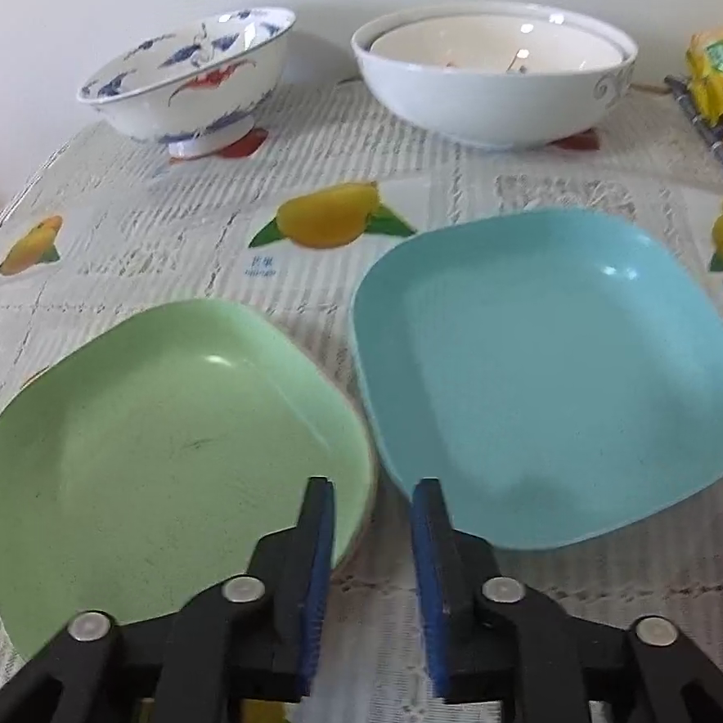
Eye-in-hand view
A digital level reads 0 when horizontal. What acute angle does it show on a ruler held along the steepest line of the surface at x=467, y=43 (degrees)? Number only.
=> 56
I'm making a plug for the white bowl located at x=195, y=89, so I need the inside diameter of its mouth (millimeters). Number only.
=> 165
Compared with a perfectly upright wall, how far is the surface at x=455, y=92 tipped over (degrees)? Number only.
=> 17
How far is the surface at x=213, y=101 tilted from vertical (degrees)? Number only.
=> 23
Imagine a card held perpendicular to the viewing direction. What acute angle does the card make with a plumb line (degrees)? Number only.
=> 52
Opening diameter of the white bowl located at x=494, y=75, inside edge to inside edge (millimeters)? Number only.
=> 185
